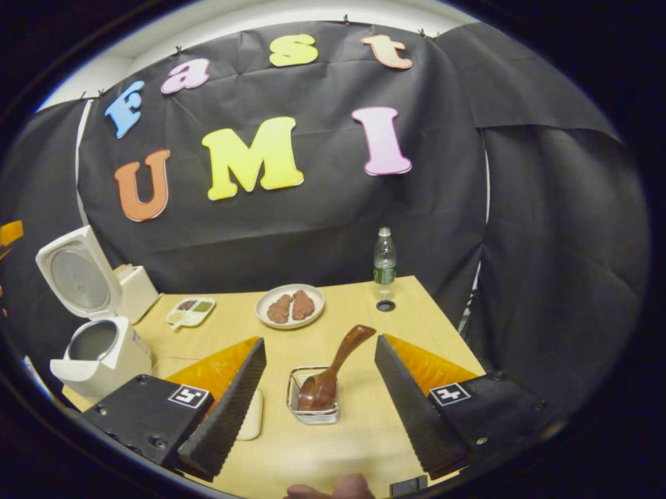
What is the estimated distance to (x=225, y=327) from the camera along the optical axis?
0.54m

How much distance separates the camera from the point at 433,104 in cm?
67.2

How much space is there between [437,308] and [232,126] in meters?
0.97

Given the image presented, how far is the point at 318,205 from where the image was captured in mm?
760

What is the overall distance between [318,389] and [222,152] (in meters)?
0.86

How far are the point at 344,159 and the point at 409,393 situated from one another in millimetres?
781

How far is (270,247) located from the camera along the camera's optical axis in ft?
2.56

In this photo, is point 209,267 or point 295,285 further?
point 209,267

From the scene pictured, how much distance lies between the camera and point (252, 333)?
513 mm

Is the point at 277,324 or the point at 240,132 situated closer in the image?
the point at 277,324

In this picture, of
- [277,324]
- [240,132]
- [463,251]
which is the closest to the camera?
[277,324]

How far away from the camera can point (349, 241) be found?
80.0 centimetres

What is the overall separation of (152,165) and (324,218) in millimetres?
753

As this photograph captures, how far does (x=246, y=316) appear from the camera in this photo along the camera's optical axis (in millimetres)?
589

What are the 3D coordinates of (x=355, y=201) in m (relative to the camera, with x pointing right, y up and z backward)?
(0.080, 0.190, -0.760)

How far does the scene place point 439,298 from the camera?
903 millimetres

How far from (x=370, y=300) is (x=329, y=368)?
1.170 feet

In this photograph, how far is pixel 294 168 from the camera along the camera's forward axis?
732 millimetres

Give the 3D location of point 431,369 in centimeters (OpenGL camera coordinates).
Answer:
(5.3, -6.9, -9.2)

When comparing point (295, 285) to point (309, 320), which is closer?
point (309, 320)

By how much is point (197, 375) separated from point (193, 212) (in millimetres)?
819

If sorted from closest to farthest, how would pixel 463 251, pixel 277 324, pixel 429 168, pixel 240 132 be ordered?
pixel 277 324, pixel 240 132, pixel 429 168, pixel 463 251

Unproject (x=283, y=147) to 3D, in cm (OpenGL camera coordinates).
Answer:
(-17.0, 41.7, -71.0)
